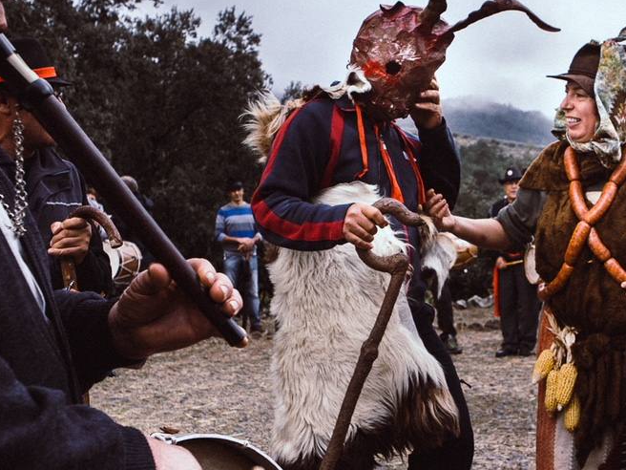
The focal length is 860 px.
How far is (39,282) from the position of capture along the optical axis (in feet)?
5.16

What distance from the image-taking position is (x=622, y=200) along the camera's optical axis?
3.39m

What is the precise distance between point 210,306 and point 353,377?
40.5 inches

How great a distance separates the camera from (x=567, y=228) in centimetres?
345

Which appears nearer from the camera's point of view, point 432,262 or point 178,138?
point 432,262

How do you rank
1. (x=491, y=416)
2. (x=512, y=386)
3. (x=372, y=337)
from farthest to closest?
(x=512, y=386)
(x=491, y=416)
(x=372, y=337)

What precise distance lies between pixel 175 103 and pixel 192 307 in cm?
1772

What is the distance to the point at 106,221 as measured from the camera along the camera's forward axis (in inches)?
139

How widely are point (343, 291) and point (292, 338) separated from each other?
0.88 ft

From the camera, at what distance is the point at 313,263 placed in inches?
127

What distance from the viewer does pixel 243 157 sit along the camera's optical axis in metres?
19.4

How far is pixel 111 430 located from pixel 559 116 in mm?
2806

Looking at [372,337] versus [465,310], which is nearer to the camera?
[372,337]

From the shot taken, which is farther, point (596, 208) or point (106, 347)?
point (596, 208)

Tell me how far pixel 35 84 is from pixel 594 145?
97.2 inches

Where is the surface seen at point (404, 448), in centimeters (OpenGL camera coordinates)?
(35, -81, -323)

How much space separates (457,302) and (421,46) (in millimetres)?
17588

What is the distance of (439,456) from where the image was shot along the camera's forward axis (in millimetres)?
3299

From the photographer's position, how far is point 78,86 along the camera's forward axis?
16322 millimetres

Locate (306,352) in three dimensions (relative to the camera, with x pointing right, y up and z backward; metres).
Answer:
(-0.02, -0.44, -3.20)

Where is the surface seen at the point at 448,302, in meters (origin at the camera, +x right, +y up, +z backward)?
(1.86, -0.92, -11.56)

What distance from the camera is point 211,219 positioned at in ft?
59.8

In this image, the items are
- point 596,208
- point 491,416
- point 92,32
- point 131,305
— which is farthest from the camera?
point 92,32
